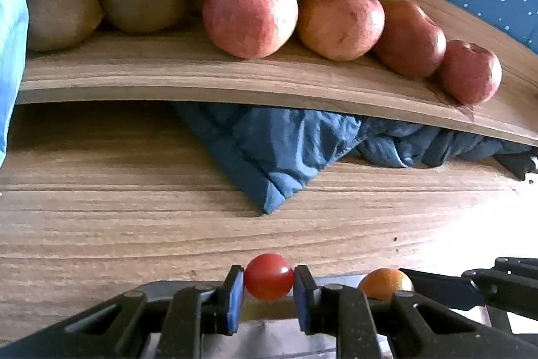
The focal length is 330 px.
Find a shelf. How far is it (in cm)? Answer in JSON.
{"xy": [222, 74], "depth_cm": 19.5}
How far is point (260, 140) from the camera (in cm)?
21.4
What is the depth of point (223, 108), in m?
0.21
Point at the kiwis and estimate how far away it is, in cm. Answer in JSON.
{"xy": [59, 15], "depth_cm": 15.2}
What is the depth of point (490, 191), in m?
0.31
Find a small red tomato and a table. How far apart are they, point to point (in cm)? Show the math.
Small red tomato: pixel (269, 277), depth ≈ 14.1 cm
Table: pixel (134, 206), depth ≈ 20.2 cm
Difference in the image plane ≈ 9.3 cm
Depth difference = 20.2 - 14.1 = 6.1 cm
Distance = sqrt(difference in the image plane^2 + depth difference^2) = sqrt(9.3^2 + 6.1^2) = 11.1 cm
